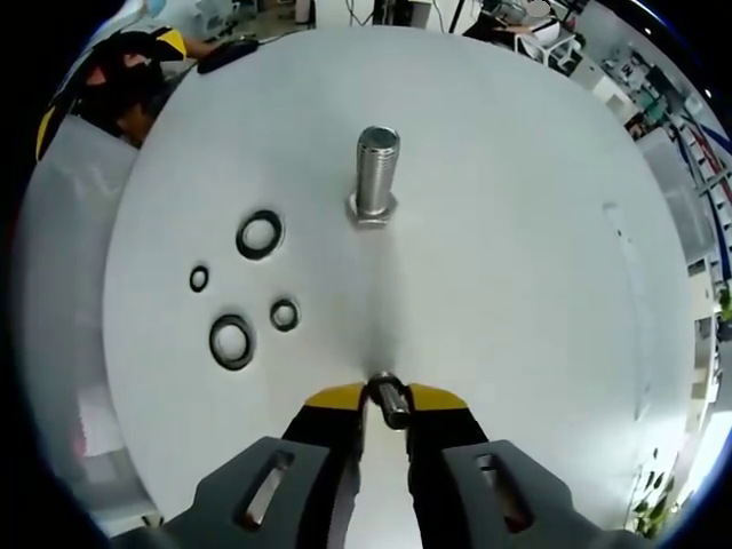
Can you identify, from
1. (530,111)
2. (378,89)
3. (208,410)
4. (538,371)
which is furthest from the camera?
(530,111)

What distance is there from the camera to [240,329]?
0.427ft

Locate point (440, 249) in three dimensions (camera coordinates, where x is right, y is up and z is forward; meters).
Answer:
(0.042, 0.019, 0.152)

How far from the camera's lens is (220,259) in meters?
0.140

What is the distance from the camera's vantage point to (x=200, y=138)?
16.6 cm

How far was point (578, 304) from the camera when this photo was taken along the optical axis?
0.153m

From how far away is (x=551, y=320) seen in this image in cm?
14.7

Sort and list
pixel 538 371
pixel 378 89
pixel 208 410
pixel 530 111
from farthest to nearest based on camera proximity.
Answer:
pixel 530 111 > pixel 378 89 > pixel 538 371 > pixel 208 410

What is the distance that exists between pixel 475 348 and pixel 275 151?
0.205m

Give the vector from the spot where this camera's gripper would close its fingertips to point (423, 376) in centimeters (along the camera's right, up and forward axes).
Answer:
(2.4, 0.5, 0.7)

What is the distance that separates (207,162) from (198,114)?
0.362 ft

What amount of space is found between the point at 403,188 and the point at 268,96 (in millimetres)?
187

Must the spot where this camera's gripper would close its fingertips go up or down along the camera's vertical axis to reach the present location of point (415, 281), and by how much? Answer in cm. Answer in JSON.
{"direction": "up", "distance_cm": 6.0}

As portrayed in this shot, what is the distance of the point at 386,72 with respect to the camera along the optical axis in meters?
0.205

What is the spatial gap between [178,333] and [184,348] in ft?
0.038

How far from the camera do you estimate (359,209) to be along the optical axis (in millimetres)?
143

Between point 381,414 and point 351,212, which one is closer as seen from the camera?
point 381,414

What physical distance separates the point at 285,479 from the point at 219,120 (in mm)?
290

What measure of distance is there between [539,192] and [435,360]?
6.95 inches

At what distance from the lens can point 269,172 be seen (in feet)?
0.519

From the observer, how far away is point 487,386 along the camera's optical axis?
13.3 cm

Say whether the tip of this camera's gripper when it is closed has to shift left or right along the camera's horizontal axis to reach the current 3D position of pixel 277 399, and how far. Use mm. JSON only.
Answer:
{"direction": "left", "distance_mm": 62}

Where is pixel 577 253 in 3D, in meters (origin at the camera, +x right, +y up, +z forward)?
(0.183, 0.024, 0.165)

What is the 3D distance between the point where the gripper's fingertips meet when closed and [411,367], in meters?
0.021

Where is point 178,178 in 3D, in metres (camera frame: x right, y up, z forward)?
(-0.181, 0.092, 0.154)

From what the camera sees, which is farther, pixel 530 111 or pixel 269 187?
pixel 530 111
